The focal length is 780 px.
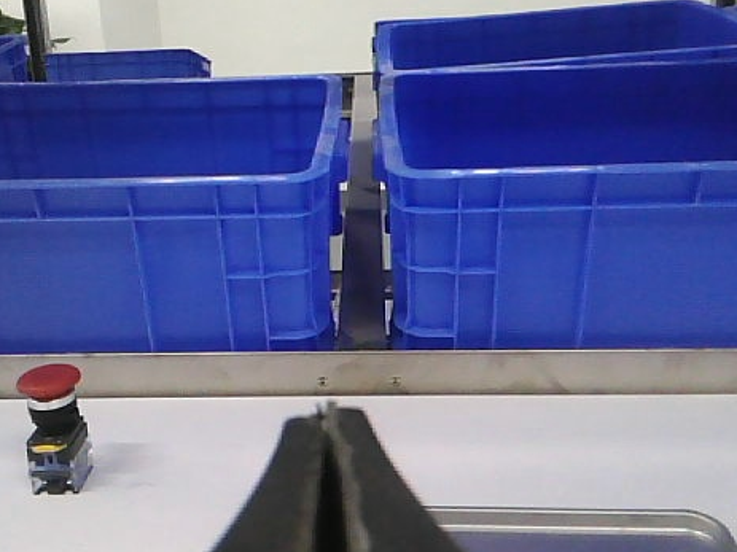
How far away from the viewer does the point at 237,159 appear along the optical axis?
851mm

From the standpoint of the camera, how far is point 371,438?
10.3cm

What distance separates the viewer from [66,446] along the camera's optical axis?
0.477 metres

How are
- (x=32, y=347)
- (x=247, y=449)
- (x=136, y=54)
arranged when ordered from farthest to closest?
(x=136, y=54), (x=32, y=347), (x=247, y=449)

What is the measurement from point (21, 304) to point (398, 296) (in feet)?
0.967

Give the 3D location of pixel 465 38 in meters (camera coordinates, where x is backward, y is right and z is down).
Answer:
(-1.101, 0.135, -0.331)

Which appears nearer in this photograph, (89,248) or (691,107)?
(89,248)

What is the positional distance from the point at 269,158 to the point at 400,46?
34.6 centimetres

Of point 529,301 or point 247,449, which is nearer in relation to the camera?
point 247,449

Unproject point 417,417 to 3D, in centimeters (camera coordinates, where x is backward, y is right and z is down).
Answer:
(-57.6, 3.5, 10.3)

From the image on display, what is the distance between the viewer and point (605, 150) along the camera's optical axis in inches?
33.55

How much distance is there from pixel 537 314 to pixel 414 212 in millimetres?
125

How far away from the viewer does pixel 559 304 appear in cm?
59.4

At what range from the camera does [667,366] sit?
603mm

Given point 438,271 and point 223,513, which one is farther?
point 438,271

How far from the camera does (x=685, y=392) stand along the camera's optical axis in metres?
0.610

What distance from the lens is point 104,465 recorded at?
51.9 centimetres

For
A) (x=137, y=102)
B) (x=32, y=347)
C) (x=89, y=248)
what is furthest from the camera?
(x=137, y=102)

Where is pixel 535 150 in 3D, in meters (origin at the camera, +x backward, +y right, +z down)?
(-0.853, 0.178, -0.135)

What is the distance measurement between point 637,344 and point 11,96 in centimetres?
67.2

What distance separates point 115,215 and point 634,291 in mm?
382

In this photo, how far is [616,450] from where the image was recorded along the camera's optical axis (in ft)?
1.758

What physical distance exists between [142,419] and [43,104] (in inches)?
16.80
